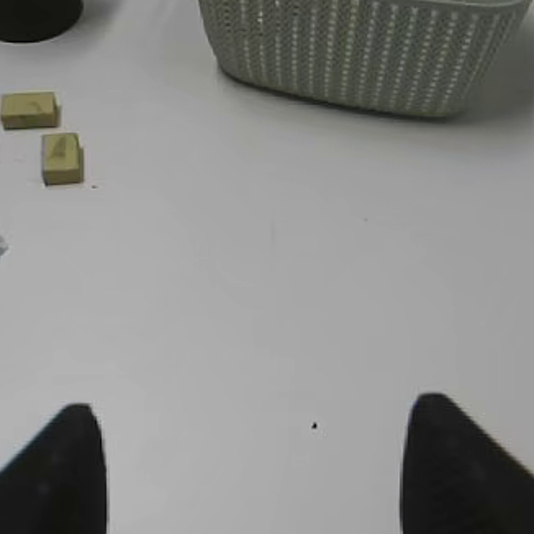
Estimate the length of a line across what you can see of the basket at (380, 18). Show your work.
True span ≈ 18.6 cm
Opposite edges: (203, 22), (520, 22)
Span in pixels = 520 − 203 = 317 px
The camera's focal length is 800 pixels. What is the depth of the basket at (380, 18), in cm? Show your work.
Distance = focal length × true span ÷ span in pixels = 800 × 18.6 ÷ 317 = 46.9 cm
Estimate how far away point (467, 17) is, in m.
0.437
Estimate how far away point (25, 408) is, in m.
0.376
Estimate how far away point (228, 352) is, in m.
0.397
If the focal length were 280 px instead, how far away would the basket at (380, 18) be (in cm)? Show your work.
Distance = focal length × true span ÷ span in pixels = 280 × 18.6 ÷ 317 = 16.4 cm
